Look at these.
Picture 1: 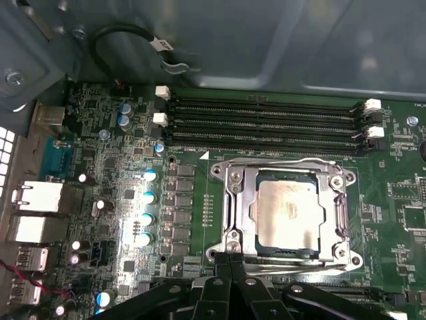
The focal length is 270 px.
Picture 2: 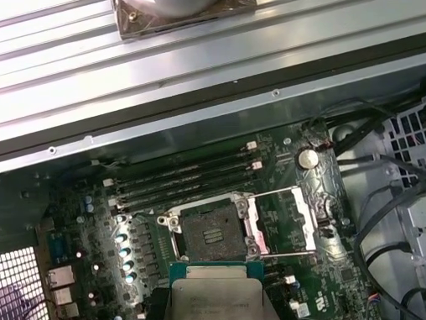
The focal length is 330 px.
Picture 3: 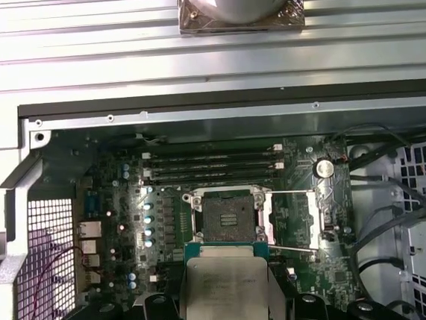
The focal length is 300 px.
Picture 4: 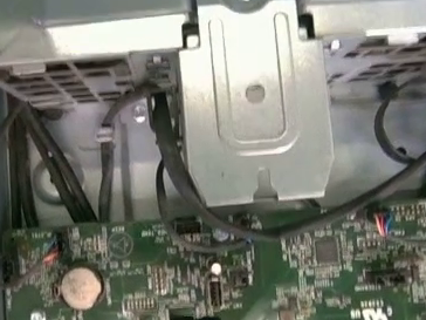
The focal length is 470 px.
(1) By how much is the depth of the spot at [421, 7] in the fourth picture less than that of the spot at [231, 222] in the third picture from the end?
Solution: 170 millimeters
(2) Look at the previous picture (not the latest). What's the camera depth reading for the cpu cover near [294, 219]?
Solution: 338 millimeters
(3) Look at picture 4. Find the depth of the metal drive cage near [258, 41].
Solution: 157 millimeters
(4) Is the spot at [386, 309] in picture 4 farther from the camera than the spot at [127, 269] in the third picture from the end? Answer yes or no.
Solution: No
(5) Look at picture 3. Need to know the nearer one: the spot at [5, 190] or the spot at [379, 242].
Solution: The spot at [5, 190]
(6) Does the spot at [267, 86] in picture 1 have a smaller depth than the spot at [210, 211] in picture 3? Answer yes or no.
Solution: Yes
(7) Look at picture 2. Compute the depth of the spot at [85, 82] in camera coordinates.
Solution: 373 millimeters
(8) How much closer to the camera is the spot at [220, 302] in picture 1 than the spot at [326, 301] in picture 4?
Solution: 143 millimeters
